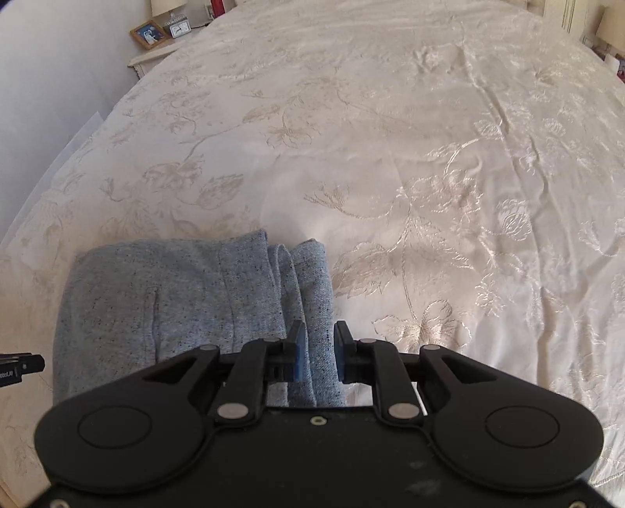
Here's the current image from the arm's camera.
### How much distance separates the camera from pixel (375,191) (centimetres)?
The depth is 31.7 centimetres.

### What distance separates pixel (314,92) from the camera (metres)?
0.442 metres.

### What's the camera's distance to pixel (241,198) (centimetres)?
That's 33.1 centimetres.

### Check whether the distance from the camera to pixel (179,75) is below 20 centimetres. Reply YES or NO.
NO

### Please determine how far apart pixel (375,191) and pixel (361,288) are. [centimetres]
Just about 11.9 centimetres.

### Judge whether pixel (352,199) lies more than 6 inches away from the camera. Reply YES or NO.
YES

